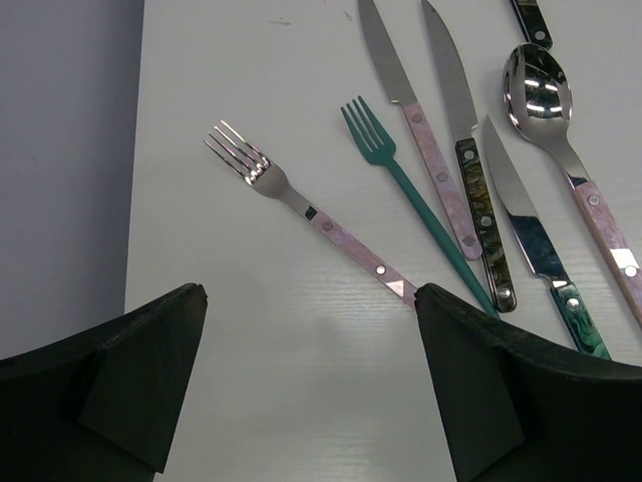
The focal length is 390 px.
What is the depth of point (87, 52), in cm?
31.8
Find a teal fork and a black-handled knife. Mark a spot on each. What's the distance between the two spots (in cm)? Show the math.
Teal fork: pixel (373, 141), depth ≈ 27.6 cm
Black-handled knife: pixel (457, 97), depth ≈ 27.1 cm
Difference across the image ≈ 6.5 cm
Depth difference = 27.6 - 27.1 = 0.5 cm
Distance = √(difference across the image² + depth difference²) = √(6.5² + 0.5²) = 6.5 cm
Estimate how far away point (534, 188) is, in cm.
25.1
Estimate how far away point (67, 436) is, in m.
0.072
